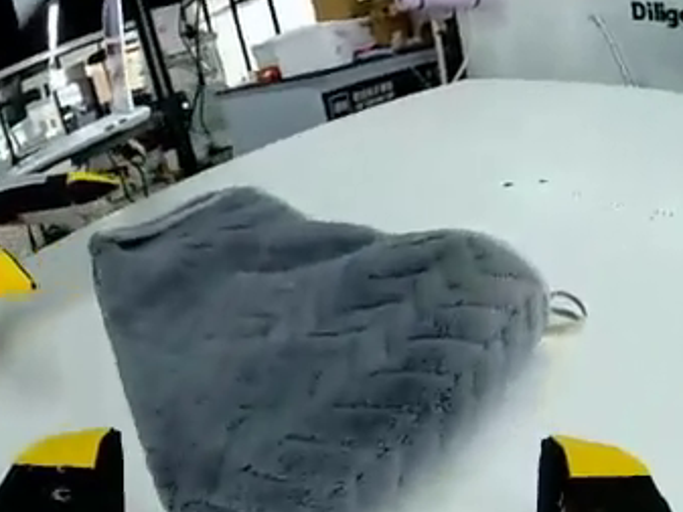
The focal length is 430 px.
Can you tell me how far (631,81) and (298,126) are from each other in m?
2.082

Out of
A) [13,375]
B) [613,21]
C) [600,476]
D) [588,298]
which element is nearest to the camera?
[600,476]

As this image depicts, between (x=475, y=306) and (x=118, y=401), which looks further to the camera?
(x=118, y=401)

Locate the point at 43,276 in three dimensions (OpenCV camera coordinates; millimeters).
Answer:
(-360, 29, 426)

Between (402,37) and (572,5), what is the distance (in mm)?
1184

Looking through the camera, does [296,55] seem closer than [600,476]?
No

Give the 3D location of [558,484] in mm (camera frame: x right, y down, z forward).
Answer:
(50, 53, 78)

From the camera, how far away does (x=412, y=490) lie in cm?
13.7

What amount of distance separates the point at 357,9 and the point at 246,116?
3.646 ft

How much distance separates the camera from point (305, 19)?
4.370 m

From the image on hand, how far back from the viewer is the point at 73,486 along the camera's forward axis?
6.8cm

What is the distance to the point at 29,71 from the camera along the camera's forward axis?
4.355 m

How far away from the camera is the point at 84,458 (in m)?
0.080

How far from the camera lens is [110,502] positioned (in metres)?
0.070

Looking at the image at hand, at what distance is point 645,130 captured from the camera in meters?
0.436

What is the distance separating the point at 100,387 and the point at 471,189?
0.343m

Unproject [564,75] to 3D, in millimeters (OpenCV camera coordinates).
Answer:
(1434, -1134, 2283)

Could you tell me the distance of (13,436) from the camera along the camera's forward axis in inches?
7.68

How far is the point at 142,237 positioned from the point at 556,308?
1.065 ft

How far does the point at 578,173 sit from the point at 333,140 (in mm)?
400

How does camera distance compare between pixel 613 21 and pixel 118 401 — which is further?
pixel 613 21

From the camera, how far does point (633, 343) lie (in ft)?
0.564

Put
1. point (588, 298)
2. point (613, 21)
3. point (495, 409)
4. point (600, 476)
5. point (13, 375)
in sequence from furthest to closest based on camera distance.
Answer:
point (613, 21) > point (13, 375) > point (588, 298) > point (495, 409) > point (600, 476)
